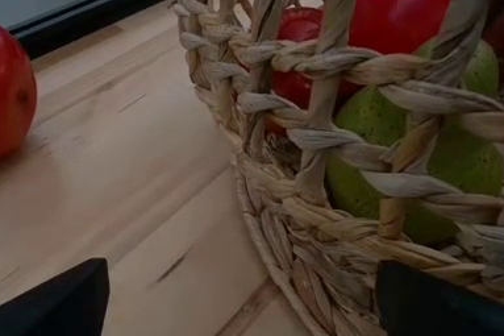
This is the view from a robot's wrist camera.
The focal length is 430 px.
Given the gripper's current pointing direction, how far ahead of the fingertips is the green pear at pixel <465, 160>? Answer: Approximately 4.6 centimetres
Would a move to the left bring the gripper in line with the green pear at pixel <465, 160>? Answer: No
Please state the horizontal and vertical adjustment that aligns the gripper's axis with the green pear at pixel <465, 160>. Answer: Right: 7.6 centimetres, up: 2.1 centimetres
